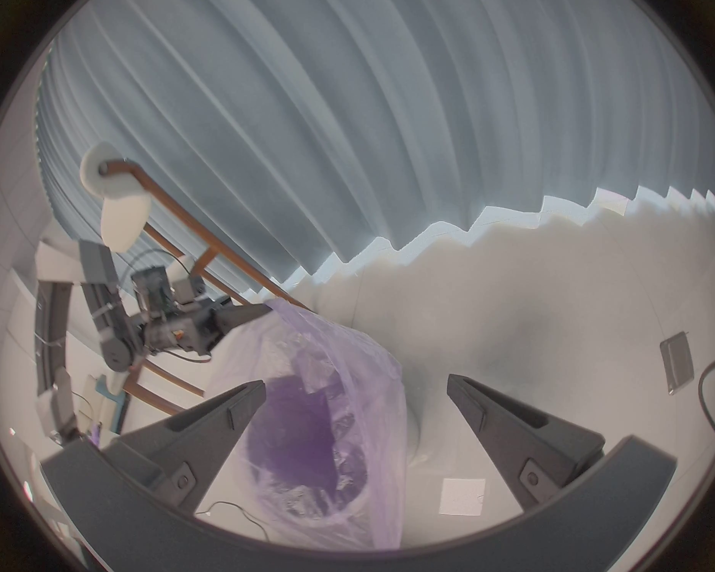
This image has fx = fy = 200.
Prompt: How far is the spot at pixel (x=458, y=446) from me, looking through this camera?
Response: about 0.27 metres

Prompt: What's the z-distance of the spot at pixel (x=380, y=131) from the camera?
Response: about 0.40 metres

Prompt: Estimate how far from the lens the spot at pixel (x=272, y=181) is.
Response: about 0.58 metres

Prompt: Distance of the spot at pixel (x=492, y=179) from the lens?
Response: about 0.45 metres

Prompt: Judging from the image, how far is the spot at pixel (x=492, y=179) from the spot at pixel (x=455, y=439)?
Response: about 0.64 metres

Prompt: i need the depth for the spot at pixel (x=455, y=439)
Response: about 0.28 metres

